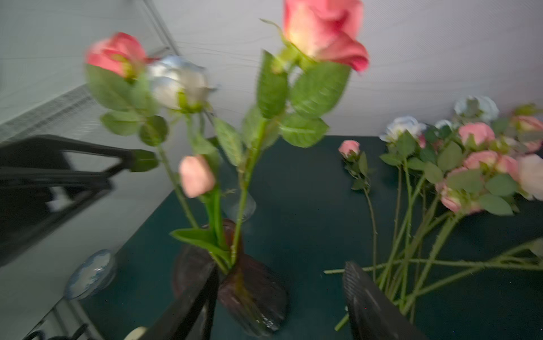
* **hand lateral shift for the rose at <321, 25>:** Right: 31 millimetres.
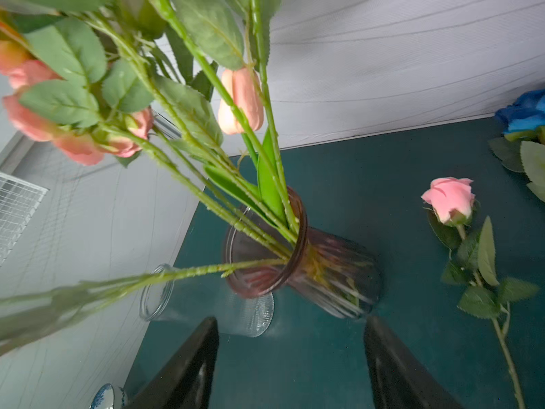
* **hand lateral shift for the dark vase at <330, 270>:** Right: 46 millimetres.
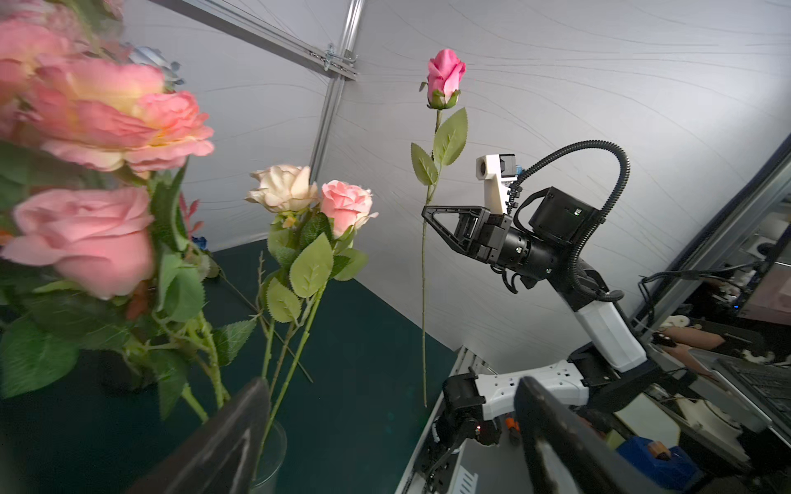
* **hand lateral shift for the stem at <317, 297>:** Left: 83 millimetres.
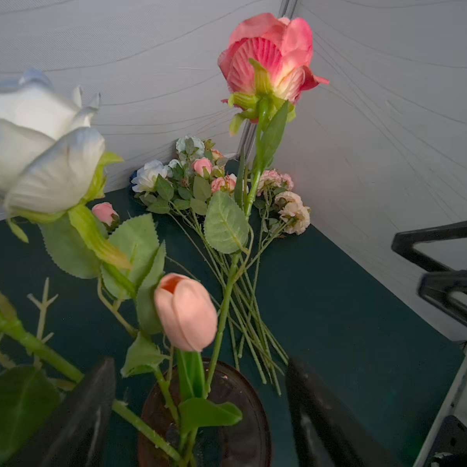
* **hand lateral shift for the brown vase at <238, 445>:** Right: 33 millimetres.
